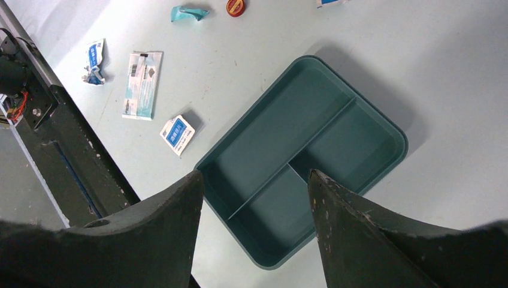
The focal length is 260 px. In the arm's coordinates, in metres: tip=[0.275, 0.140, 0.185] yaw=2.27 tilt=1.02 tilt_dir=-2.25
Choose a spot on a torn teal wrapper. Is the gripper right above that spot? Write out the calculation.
Torn teal wrapper: at (180, 12)
Spot straight below the gripper: (297, 173)
Error right in the image ≈ -0.162 m
Error up in the image ≈ 0.229 m
Image right, in the arm's axes = (cos(yaw), sin(yaw)) = (cos(2.27), sin(2.27)) = (-0.644, 0.765)
Image up, in the arm's axes = (-sin(yaw), cos(yaw)) = (-0.765, -0.644)
Move = error right × image right + error up × image up = -0.162 × (-0.644, 0.765) + 0.229 × (-0.765, -0.644) = (-0.071, -0.271) m
New position = tip + move = (0.275, 0.140) + (-0.071, -0.271) = (0.204, -0.131) m
Length of the move = √((-0.071)² + (-0.271)²) = 0.280 m
Lined up (within 0.02 m)? 0.280 ≥ 0.02, so no
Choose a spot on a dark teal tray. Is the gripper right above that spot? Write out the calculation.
Dark teal tray: at (311, 126)
Spot straight below the gripper: (297, 173)
Error right in the image ≈ 0.016 m
Error up in the image ≈ 0.056 m
Image right, in the arm's axes = (cos(yaw), sin(yaw)) = (cos(2.27), sin(2.27)) = (-0.644, 0.765)
Image up, in the arm's axes = (-sin(yaw), cos(yaw)) = (-0.765, -0.644)
Move = error right × image right + error up × image up = 0.016 × (-0.644, 0.765) + 0.056 × (-0.765, -0.644) = (-0.053, -0.024) m
New position = tip + move = (0.275, 0.140) + (-0.053, -0.024) = (0.222, 0.116) m
Length of the move = √((-0.053)² + (-0.024)²) = 0.058 m
Lined up (within 0.02 m)? 0.058 ≥ 0.02, so no
